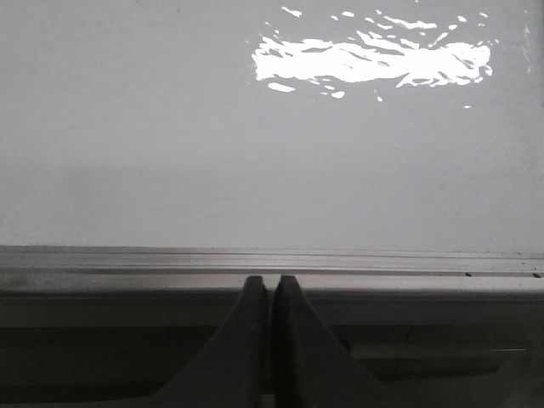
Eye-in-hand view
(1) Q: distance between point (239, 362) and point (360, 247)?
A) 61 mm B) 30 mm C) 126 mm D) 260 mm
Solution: C
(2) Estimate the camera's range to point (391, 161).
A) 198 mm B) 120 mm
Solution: A
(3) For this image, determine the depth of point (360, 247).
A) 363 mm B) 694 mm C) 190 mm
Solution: C
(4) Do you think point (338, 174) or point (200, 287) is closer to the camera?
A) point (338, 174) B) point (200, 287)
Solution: B
